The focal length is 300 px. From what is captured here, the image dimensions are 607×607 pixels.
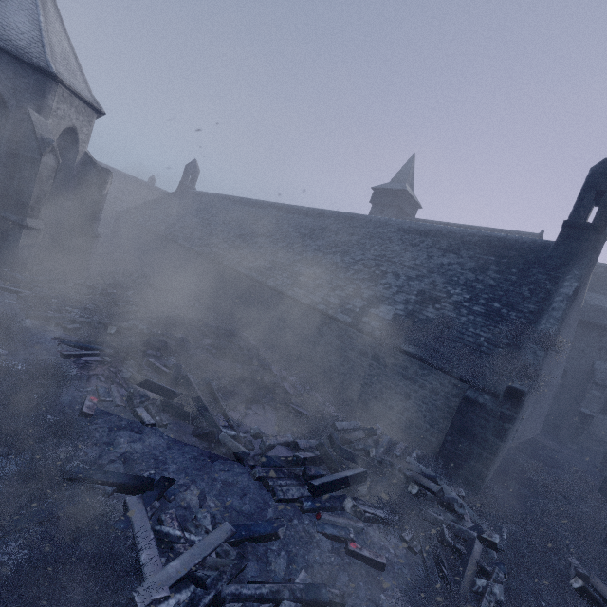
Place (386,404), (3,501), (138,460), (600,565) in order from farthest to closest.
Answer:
(386,404) → (600,565) → (138,460) → (3,501)

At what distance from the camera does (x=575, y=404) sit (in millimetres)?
18281

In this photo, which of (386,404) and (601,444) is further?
(601,444)

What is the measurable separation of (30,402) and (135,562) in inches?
136

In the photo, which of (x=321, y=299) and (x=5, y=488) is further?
(x=321, y=299)

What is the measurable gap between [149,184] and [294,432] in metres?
56.5

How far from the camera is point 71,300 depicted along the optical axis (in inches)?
446

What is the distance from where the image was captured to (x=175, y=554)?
3916 mm

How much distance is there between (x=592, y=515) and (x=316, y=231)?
1750 cm

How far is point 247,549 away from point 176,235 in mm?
25153

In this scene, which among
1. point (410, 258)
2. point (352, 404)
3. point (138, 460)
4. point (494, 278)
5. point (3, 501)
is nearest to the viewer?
point (3, 501)

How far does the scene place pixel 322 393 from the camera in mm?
11539

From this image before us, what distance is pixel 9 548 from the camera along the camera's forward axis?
345 cm

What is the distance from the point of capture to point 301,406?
905 cm

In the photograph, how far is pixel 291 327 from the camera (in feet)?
46.6

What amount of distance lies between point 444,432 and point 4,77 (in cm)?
1820

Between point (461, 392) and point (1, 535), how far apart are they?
32.3 ft

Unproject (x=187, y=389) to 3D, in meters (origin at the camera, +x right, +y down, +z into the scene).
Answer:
(-2.85, 2.10, 7.44)

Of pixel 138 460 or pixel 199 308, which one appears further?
pixel 199 308

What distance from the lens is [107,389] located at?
696cm

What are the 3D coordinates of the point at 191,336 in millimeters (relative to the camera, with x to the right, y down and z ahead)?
(-4235, 1233, 11438)

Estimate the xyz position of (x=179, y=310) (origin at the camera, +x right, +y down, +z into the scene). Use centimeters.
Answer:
(-589, 34, 1445)

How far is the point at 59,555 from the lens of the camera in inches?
132
